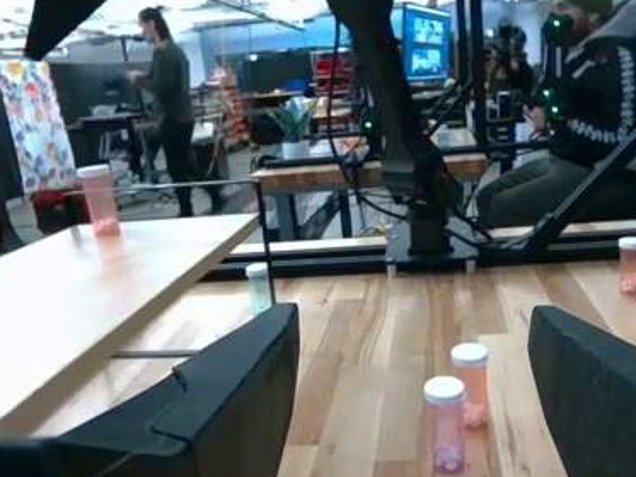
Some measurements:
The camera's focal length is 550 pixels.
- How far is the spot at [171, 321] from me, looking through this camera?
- 700 millimeters
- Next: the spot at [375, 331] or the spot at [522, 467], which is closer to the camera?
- the spot at [522, 467]
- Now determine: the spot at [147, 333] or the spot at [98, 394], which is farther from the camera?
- the spot at [147, 333]
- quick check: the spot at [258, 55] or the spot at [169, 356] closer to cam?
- the spot at [169, 356]
